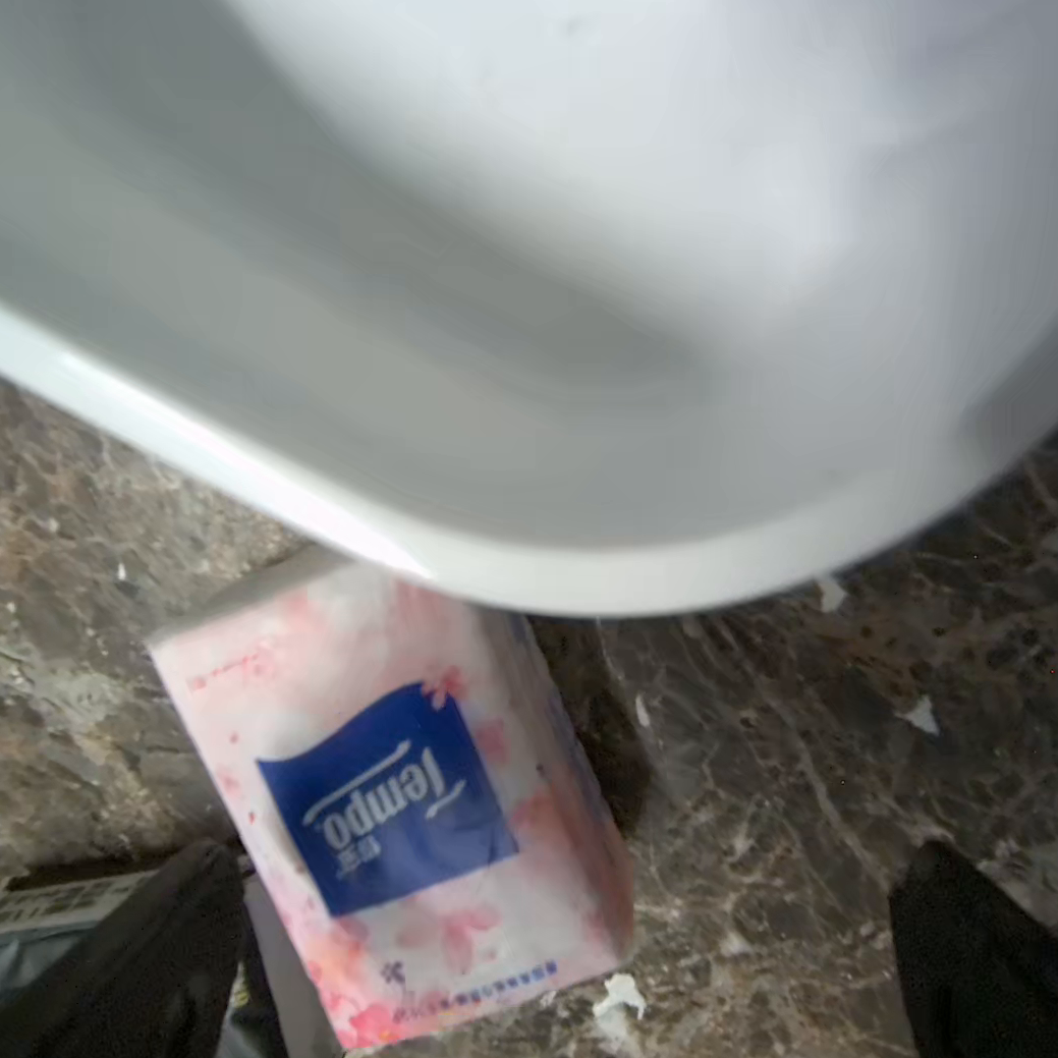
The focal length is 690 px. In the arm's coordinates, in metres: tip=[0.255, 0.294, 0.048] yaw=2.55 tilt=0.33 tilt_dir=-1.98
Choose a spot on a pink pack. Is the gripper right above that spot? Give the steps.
Pink pack: pixel (403, 803)
Where the gripper would land: (566, 824)
Error right in the picture ≈ -0.024 m
Error up in the picture ≈ 0.003 m
Picture right, in the arm's axes = (cos(yaw), sin(yaw)) = (cos(2.55), sin(2.55)) = (-0.830, 0.558)
Picture up, in the arm's axes = (-sin(yaw), cos(yaw)) = (-0.558, -0.830)
Move = error right × picture right + error up × picture up = -0.024 × (-0.830, 0.558) + 0.003 × (-0.558, -0.830) = (0.018, -0.016) m
Goal = tip + move = (0.255, 0.294) + (0.018, -0.016) = (0.273, 0.278) m
Length of the move = √(0.018² + (-0.016)²) = 0.024 m
Lined up (within 0.02 m)? 0.024 ≥ 0.02, so no
